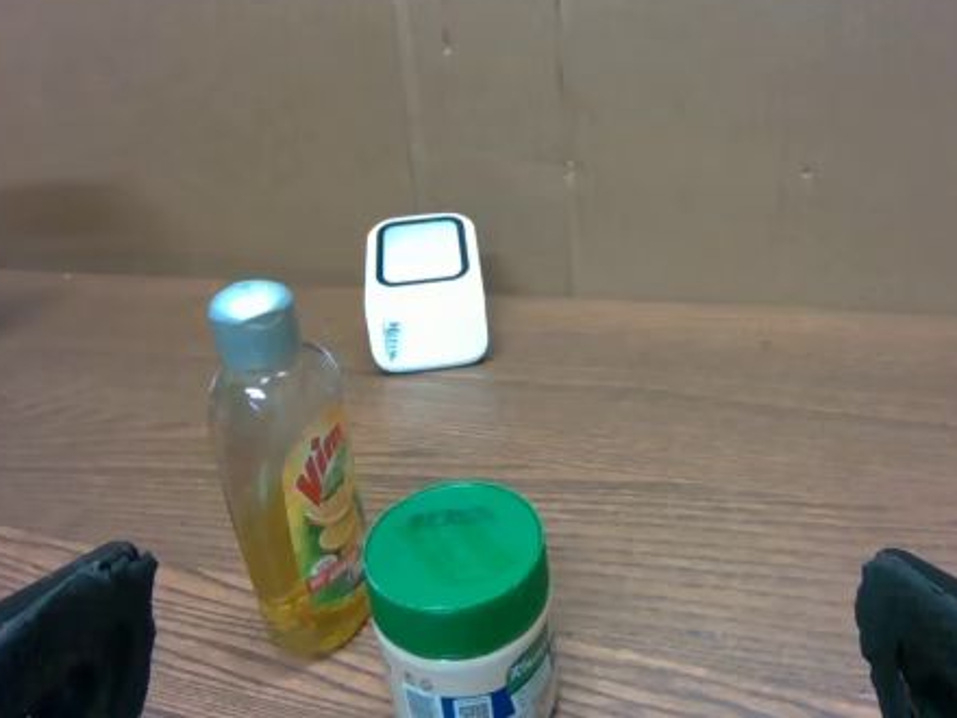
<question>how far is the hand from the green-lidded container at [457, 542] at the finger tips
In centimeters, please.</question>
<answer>16.4cm.</answer>
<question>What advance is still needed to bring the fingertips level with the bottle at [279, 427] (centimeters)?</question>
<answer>15.7cm.</answer>
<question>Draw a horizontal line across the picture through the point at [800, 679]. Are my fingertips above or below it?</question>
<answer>Above.</answer>
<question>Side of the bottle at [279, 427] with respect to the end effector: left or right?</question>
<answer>Left.</answer>
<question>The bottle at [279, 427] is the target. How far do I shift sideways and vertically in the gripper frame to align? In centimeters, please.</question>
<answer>9.4cm left; 7.8cm down.</answer>
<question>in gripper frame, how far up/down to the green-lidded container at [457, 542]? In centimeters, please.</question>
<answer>10.4cm down.</answer>
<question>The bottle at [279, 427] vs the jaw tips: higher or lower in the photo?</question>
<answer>Higher.</answer>
